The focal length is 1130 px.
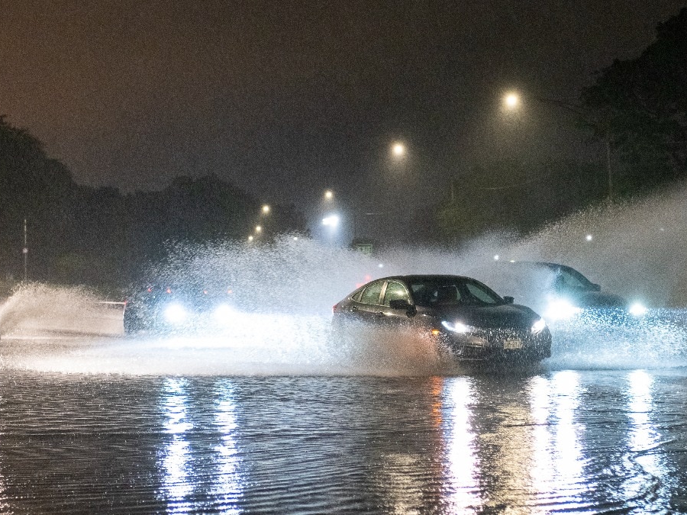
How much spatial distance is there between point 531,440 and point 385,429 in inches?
52.9

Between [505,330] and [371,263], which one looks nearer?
[505,330]

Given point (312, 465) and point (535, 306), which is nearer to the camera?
point (312, 465)

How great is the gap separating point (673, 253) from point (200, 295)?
22.6m

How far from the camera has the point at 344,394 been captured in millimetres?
12862

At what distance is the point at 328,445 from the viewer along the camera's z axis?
9151 mm

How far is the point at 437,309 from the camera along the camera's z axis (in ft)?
52.6

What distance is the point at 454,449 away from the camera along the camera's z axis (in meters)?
8.96

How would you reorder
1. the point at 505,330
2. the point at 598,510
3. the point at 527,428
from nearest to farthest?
the point at 598,510 < the point at 527,428 < the point at 505,330

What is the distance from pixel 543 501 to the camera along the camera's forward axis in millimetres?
6970

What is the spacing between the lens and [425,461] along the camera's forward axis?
8350 mm

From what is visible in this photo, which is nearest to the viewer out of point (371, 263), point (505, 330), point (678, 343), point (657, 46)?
point (505, 330)

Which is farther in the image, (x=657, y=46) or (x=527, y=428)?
(x=657, y=46)

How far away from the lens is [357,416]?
10.9m

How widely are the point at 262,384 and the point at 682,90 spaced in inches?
1125

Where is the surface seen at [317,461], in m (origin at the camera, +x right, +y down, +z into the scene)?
(-0.20, 1.51, 8.40)

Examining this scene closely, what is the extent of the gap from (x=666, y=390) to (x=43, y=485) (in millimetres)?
8058

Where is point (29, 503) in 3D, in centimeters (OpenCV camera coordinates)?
(-192, 151, 688)

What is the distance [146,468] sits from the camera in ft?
26.5

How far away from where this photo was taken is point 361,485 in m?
7.46

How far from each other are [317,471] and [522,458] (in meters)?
1.61

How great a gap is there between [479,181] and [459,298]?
53.2 m

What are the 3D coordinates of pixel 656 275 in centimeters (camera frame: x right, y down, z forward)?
(1259, 71, 4611)
